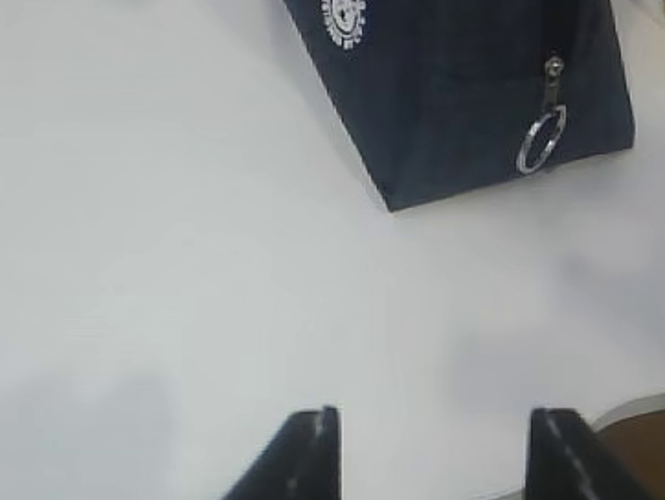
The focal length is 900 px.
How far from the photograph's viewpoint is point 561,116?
1.135ft

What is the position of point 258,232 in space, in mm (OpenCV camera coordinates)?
(-31, -7, 381)

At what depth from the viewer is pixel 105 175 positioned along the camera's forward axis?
40.3 centimetres

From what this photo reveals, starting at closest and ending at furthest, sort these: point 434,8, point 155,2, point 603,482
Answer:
point 603,482 < point 434,8 < point 155,2

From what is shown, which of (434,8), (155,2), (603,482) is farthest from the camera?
(155,2)

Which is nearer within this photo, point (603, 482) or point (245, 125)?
point (603, 482)

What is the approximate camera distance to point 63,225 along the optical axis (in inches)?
15.34

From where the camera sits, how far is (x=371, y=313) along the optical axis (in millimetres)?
357

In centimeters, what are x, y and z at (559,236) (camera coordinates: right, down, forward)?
(9.5, -0.6, 37.0)

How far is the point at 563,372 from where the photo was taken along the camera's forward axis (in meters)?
0.339

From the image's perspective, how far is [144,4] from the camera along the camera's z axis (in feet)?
1.504

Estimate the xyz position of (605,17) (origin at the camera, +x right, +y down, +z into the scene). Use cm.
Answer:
(10.6, -9.0, 34.2)

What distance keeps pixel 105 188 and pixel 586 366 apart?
0.214 m

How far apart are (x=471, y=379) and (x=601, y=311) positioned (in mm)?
61

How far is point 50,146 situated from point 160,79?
5.8 cm

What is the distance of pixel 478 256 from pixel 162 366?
13.2 centimetres

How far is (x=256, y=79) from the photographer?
0.427 metres

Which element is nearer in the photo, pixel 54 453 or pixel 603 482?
pixel 603 482

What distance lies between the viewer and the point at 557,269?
0.363 metres

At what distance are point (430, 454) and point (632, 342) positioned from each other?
0.091 meters

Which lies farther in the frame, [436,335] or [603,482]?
[436,335]

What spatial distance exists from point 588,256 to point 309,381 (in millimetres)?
125

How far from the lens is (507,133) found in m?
0.349
